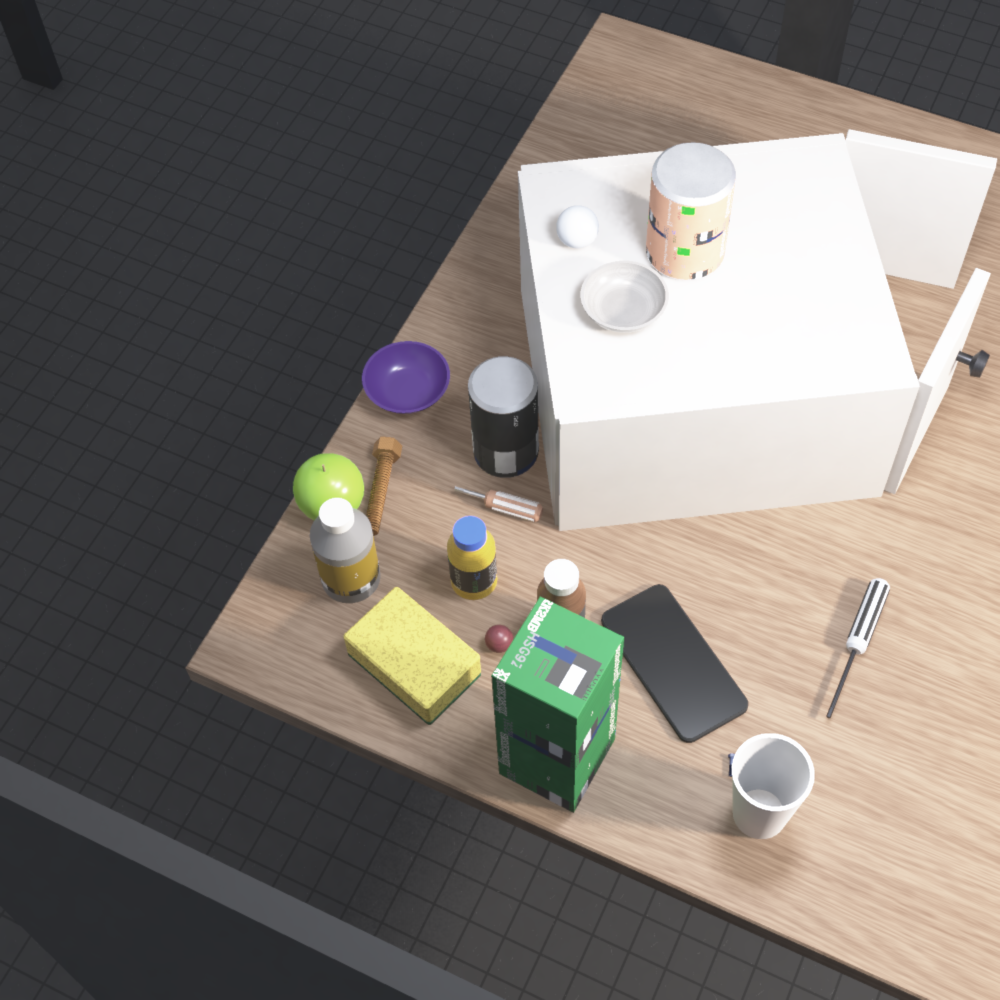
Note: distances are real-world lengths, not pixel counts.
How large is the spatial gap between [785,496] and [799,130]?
1.666ft

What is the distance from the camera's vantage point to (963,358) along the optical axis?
1.506 metres

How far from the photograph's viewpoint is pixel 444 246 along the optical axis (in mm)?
2915

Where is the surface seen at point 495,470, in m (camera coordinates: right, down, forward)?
(-0.004, -0.029, 1.551)

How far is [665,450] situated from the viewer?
4.680 feet

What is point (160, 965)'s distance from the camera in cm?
116.9

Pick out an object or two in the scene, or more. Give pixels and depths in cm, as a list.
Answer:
- box [557, 703]: 120.9 cm
- screwdriver [863, 628]: 144.6 cm

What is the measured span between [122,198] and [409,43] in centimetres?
67.4

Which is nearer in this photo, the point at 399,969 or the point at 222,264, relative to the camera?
the point at 399,969

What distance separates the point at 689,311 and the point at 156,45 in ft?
6.983

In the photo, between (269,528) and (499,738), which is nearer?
(499,738)

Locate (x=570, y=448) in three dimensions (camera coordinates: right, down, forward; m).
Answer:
(0.063, -0.046, 1.407)

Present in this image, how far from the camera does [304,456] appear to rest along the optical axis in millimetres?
2682

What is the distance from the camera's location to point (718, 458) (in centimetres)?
144.8

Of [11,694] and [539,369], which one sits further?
[11,694]

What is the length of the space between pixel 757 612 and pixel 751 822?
229 mm

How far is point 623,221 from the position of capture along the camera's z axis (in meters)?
1.490

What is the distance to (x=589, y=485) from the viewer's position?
4.804ft
